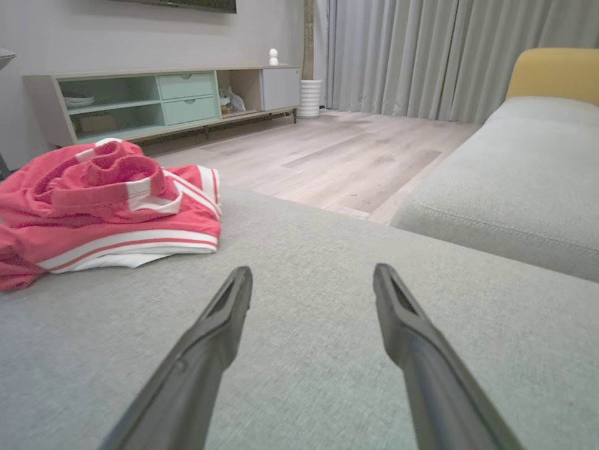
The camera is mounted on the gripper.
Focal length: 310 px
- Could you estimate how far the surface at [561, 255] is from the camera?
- 0.412m
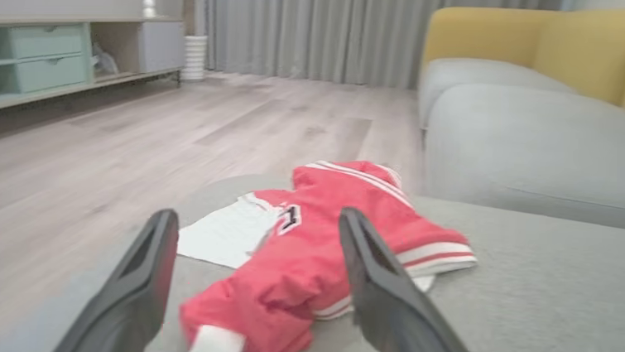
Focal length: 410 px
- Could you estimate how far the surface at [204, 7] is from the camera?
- 3.830m
